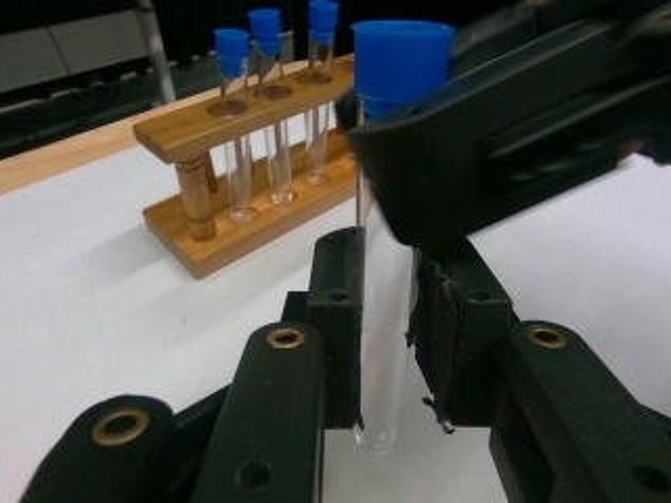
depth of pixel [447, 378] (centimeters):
7.8
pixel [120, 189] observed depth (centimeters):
33.9
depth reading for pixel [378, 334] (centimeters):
8.7
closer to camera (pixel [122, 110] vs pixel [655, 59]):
pixel [655, 59]
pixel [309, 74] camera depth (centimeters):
28.0
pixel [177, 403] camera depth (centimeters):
21.0
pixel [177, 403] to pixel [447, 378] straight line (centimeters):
16.8
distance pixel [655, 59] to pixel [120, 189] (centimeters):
34.5
